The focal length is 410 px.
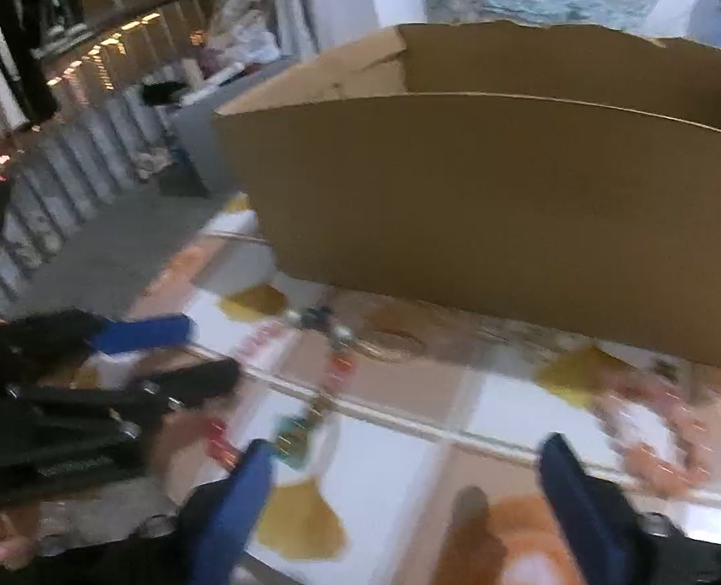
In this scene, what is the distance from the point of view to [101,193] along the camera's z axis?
2075mm

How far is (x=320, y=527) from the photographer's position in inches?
5.56

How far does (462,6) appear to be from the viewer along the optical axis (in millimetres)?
1611

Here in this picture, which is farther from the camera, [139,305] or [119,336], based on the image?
[139,305]

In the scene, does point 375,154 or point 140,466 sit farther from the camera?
point 375,154

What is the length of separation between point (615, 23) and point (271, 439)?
2.200 metres

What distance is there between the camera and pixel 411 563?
0.401 feet

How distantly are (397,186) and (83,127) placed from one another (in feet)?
8.365

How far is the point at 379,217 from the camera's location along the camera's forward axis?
0.184m

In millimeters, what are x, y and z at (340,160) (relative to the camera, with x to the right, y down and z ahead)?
(-9, -57, 170)

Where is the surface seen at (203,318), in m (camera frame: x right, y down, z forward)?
(-0.102, 0.015, 0.252)

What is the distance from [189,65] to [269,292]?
1692mm

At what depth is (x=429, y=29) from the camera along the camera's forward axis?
298 millimetres

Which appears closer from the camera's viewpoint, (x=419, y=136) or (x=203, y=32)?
(x=419, y=136)

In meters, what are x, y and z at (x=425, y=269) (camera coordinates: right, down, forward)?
(0.031, -0.011, 0.194)

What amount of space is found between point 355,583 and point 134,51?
2.801 meters

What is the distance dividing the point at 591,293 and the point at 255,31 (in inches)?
76.43

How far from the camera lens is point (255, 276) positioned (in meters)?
0.269

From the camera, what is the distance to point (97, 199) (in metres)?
2.065

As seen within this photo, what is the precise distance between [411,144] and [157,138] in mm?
2632

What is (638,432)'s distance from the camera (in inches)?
5.13

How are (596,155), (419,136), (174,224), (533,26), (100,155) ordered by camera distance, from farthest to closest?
(100,155) → (174,224) → (533,26) → (419,136) → (596,155)

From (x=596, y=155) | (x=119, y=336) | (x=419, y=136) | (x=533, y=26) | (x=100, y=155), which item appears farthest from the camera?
(x=100, y=155)
